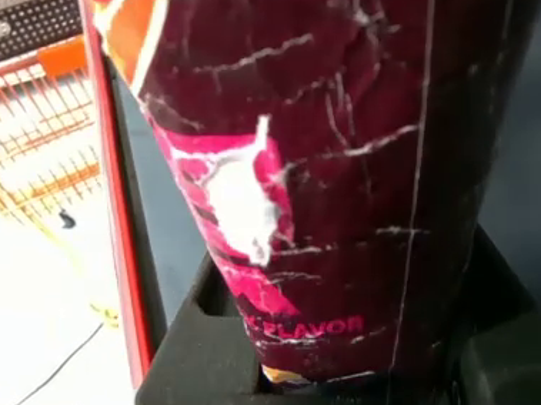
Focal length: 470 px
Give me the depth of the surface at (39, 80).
0.739 m
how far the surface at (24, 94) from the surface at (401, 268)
0.811 m
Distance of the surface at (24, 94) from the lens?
0.747 m
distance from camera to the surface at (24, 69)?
0.706 m
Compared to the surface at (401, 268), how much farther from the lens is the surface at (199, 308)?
0.030 m
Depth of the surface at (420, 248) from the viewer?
0.060 m
